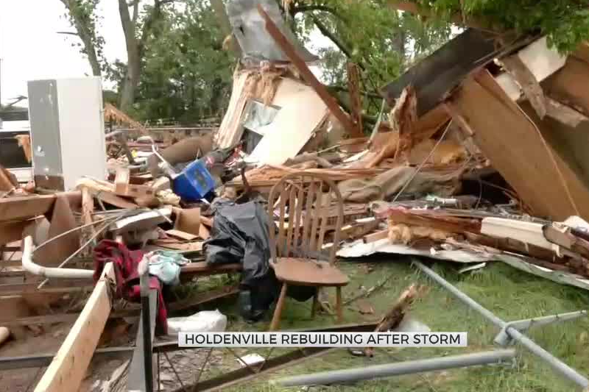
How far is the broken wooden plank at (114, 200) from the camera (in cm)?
569.1
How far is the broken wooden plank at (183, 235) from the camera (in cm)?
555.5
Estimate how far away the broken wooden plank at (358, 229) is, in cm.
607.4
